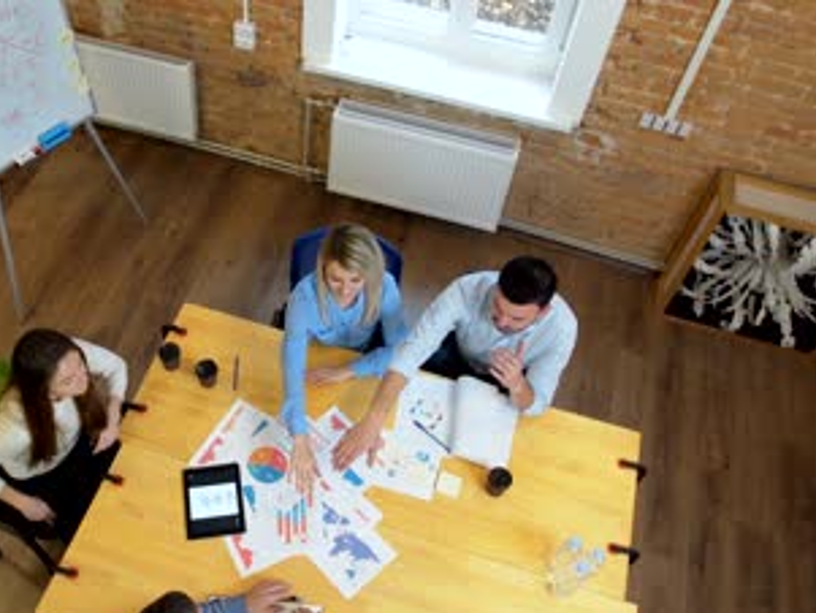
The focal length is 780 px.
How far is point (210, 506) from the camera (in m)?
2.299
